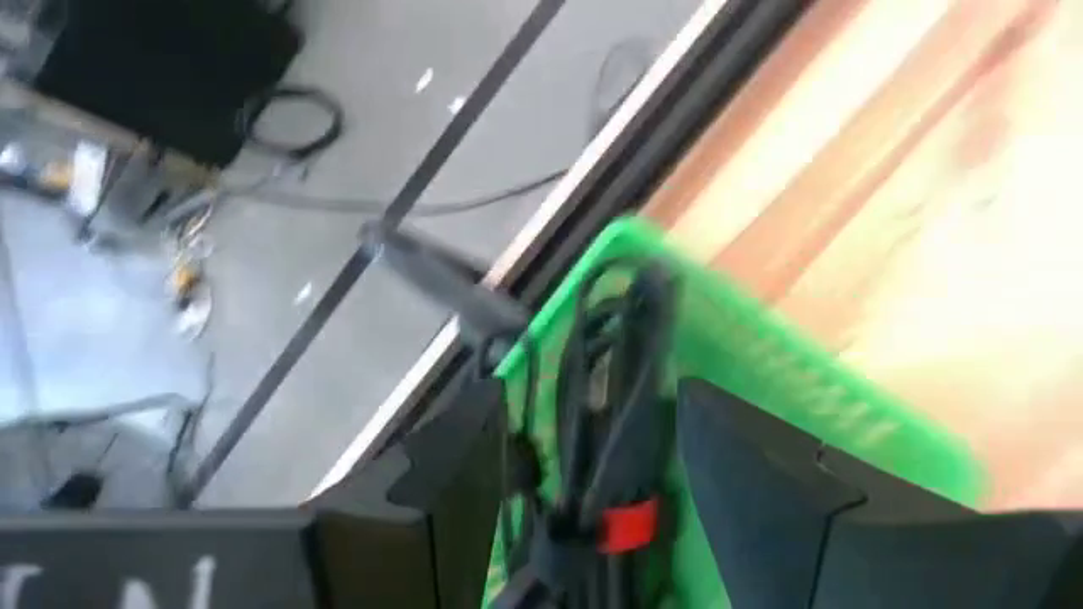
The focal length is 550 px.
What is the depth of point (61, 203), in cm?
227.2
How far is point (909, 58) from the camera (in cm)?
18.8
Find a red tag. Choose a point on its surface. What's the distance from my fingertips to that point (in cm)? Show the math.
Where the fingertips would meet: pixel (597, 405), depth ≈ 11.0 cm
Red tag: pixel (625, 520), depth ≈ 15.0 cm
Forward = object depth - fingertip depth = 15.0 - 11.0 = 4.0 cm
Right of the fingertips ≈ 1.2 cm
Down from the fingertips ≈ 3.9 cm
Total distance = √(forward² + right² + down²) = √(4.0² + 1.2² + 3.9²) = 5.7 cm
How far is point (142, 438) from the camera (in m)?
1.665
